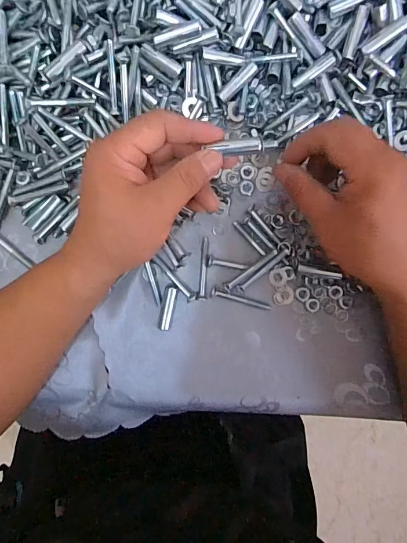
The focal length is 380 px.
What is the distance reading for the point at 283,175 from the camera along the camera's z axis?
0.296m

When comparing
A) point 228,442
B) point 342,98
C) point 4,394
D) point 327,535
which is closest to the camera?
point 4,394

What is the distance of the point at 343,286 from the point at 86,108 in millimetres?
272

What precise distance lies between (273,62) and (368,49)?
0.075 meters

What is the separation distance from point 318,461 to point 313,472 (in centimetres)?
3.4

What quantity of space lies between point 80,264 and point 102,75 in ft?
0.568

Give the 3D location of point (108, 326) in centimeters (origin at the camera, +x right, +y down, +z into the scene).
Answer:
(-8.4, 4.9, 34.0)

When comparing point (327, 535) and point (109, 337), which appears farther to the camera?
point (327, 535)

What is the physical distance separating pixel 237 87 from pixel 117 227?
171mm

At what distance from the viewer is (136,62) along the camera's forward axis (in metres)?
0.313

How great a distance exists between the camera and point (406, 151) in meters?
0.336

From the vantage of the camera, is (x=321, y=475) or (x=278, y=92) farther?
(x=321, y=475)

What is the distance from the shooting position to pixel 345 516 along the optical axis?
1133mm

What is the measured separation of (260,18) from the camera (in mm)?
320

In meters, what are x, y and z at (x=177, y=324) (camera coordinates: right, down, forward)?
(-0.023, 0.048, 0.346)

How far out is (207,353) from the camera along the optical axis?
0.350 meters

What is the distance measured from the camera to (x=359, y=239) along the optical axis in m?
0.270

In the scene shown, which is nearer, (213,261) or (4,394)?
(4,394)

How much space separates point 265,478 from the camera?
0.513 metres

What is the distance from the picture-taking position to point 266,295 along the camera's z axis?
1.144 feet

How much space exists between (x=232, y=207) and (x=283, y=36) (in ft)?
0.496

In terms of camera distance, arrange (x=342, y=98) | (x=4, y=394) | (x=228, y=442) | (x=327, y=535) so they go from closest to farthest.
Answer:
1. (x=4, y=394)
2. (x=342, y=98)
3. (x=228, y=442)
4. (x=327, y=535)

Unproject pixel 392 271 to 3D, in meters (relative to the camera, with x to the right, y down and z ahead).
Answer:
(0.133, 0.000, 0.271)
